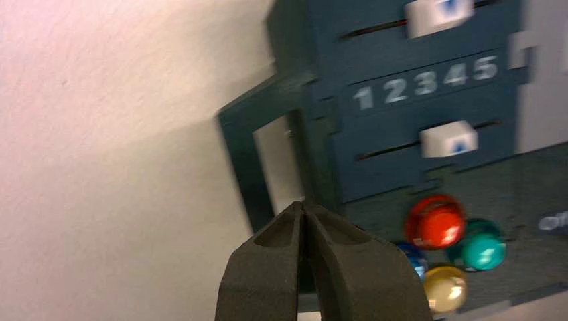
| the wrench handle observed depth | not visible |
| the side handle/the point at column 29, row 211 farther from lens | the point at column 29, row 211 |
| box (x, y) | column 375, row 153 |
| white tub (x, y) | not visible |
